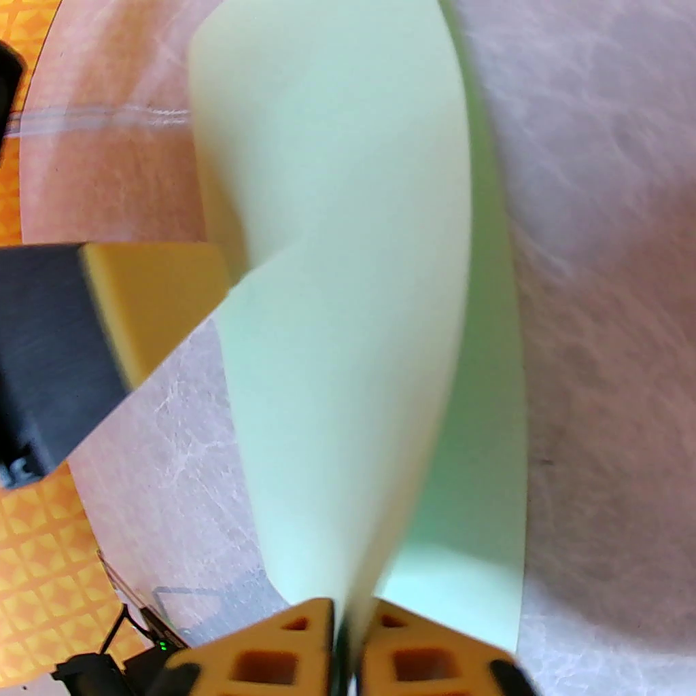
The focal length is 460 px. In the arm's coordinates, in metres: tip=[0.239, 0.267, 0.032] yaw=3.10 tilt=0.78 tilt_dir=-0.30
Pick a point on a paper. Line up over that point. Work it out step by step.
Paper: pixel (331, 126)
Spot straight below the gripper: (419, 541)
Gap right in the picture ≈ -0.027 m
Gap up in the picture ≈ 0.101 m
Picture right, in the arm's axes = (cos(yaw), sin(yaw)) = (cos(3.10), sin(3.10)) = (-0.999, 0.042)
Picture up, in the arm's axes = (-sin(yaw), cos(yaw)) = (-0.042, -0.999)
Move = gap right × picture right + gap up × picture up = -0.027 × (-0.999, 0.042) + 0.101 × (-0.042, -0.999) = (0.023, -0.102) m
Goal = tip + move = (0.239, 0.267) + (0.023, -0.102) = (0.262, 0.165) m
Length of the move = √(0.023² + (-0.102)²) = 0.105 m
Already lined up (within 0.02 m)? 0.105 ≥ 0.02, so no
